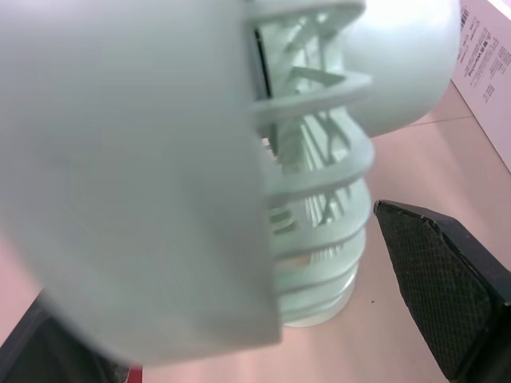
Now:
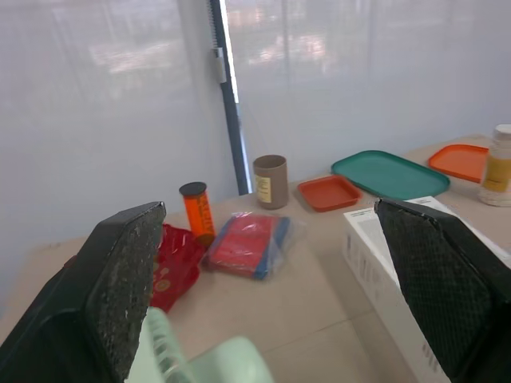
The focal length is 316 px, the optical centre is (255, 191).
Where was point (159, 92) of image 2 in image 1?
out of view
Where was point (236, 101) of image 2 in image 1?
out of view
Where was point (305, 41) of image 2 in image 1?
out of view
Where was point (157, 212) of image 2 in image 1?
on the gripper
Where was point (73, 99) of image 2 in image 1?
out of view
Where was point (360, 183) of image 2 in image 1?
out of view
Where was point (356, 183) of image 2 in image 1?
out of view
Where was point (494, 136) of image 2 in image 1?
out of view
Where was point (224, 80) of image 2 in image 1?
out of view
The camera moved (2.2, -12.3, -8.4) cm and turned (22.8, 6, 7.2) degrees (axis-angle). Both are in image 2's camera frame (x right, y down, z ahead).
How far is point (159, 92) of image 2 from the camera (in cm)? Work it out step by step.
In image 1: out of view, so can't triangulate
Depth: about 84.8 cm
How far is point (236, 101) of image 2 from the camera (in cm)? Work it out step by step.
In image 1: out of view, so can't triangulate
Depth: about 91.2 cm
